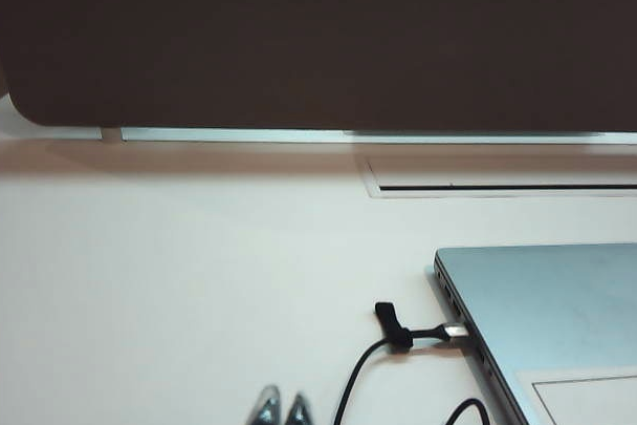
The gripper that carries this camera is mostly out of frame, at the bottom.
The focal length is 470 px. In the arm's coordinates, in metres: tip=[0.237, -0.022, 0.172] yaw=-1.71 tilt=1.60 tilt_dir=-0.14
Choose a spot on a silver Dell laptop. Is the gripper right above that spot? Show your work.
Silver Dell laptop: at (559, 318)
Where the gripper would land: below the image
Gap right in the image ≈ 0.169 m
Gap up in the image ≈ 0.195 m
Image right, in the arm's axes = (cos(yaw), sin(yaw)) = (cos(-1.71), sin(-1.71)) = (-0.139, -0.990)
Image up, in the arm's axes = (-sin(yaw), cos(yaw)) = (0.990, -0.139)
Move = gap right · image right + gap up · image up = 0.169 · (-0.139, -0.990) + 0.195 · (0.990, -0.139) = (0.170, -0.194) m
Target = tip + move = (0.237, -0.022) + (0.170, -0.194) = (0.407, -0.216) m
Length of the move = √(0.170² + (-0.194)²) = 0.258 m
Lined up (within 0.02 m)? 0.258 ≥ 0.02, so no
